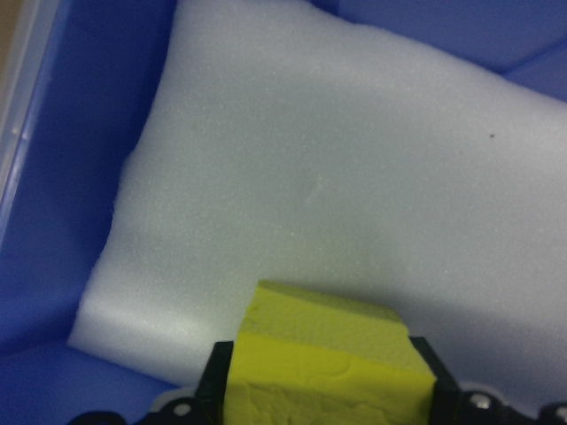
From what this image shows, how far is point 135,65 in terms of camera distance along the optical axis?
6.51 inches

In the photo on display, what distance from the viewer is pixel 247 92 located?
173 millimetres

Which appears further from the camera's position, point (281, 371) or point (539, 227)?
point (539, 227)

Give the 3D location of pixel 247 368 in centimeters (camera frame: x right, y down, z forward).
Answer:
(-1.1, 4.5, 11.8)

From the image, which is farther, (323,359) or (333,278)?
(333,278)

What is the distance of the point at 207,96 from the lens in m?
0.17

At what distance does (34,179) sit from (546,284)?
20.4 centimetres

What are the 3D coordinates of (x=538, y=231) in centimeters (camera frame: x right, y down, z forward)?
(10.5, 0.8, 17.1)

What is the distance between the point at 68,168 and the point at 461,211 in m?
0.16

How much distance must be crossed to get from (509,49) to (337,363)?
12.4cm

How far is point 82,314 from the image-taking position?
182mm

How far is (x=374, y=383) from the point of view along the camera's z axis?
0.12 meters

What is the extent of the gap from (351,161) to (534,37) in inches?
2.99

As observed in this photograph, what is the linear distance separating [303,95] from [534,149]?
0.10 meters

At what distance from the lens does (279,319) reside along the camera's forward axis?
135 millimetres

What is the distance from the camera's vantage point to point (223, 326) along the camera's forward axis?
18.2 cm

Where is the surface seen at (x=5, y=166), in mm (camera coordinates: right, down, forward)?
(-93, -15, 135)

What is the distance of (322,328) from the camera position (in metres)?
0.13

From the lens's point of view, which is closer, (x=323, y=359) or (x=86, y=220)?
(x=323, y=359)

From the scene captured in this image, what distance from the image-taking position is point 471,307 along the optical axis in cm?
17.6

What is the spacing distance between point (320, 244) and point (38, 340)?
12.4 cm
